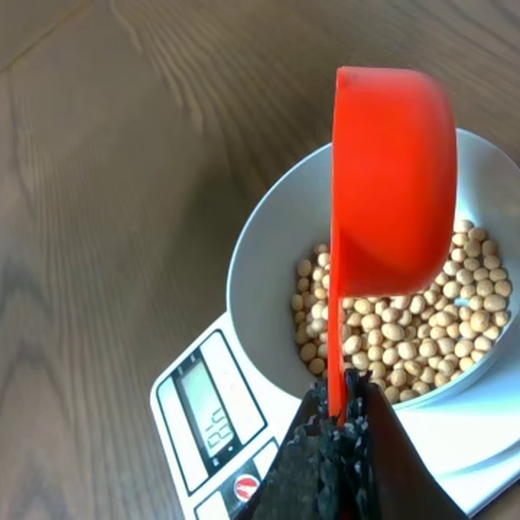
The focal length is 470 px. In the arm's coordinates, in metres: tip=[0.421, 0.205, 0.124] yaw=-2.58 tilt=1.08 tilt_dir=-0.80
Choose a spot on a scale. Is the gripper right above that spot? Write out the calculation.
Scale: at (488, 431)
Going straight down, the gripper lands at: (446, 509)
Error right in the picture ≈ 0.024 m
Error up in the picture ≈ 0.020 m
Picture right, in the arm's axes = (cos(yaw), sin(yaw)) = (cos(-2.58), sin(-2.58)) = (-0.846, -0.533)
Picture up, in the arm's axes = (-sin(yaw), cos(yaw)) = (0.533, -0.846)
Move = error right × picture right + error up × picture up = 0.024 × (-0.846, -0.533) + 0.020 × (0.533, -0.846) = (-0.010, -0.030) m
Goal = tip + move = (0.421, 0.205) + (-0.010, -0.030) = (0.411, 0.175) m
Length of the move = √((-0.010)² + (-0.030)²) = 0.032 m
Lined up (within 0.02 m)? 0.032 ≥ 0.02, so no
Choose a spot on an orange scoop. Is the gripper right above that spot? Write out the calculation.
Orange scoop: at (392, 195)
Going straight down, the gripper lands at: (446, 509)
Error right in the picture ≈ 0.020 m (as if seen from straight overhead; perspective puts the point's pixel left of the landing spot)
Error up in the picture ≈ 0.043 m
Picture right, in the arm's axes = (cos(yaw), sin(yaw)) = (cos(-2.58), sin(-2.58)) = (-0.846, -0.533)
Picture up, in the arm's axes = (-sin(yaw), cos(yaw)) = (0.533, -0.846)
Move = error right × picture right + error up × picture up = 0.020 × (-0.846, -0.533) + 0.043 × (0.533, -0.846) = (0.006, -0.047) m
Goal = tip + move = (0.421, 0.205) + (0.006, -0.047) = (0.427, 0.158) m
Length of the move = √(0.006² + (-0.047)²) = 0.047 m
Lined up (within 0.02 m)? 0.047 ≥ 0.02, so no
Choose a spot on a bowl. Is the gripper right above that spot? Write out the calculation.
Bowl: at (286, 226)
Going straight down, the gripper lands at: (446, 509)
Error right in the picture ≈ -0.045 m
Error up in the picture ≈ 0.107 m
Picture right, in the arm's axes = (cos(yaw), sin(yaw)) = (cos(-2.58), sin(-2.58)) = (-0.846, -0.533)
Picture up, in the arm's axes = (-sin(yaw), cos(yaw)) = (0.533, -0.846)
Move = error right × picture right + error up × picture up = -0.045 × (-0.846, -0.533) + 0.107 × (0.533, -0.846) = (0.095, -0.067) m
Goal = tip + move = (0.421, 0.205) + (0.095, -0.067) = (0.516, 0.138) m
Length of the move = √(0.095² + (-0.067)²) = 0.116 m
Lined up (within 0.02 m)? 0.116 ≥ 0.02, so no
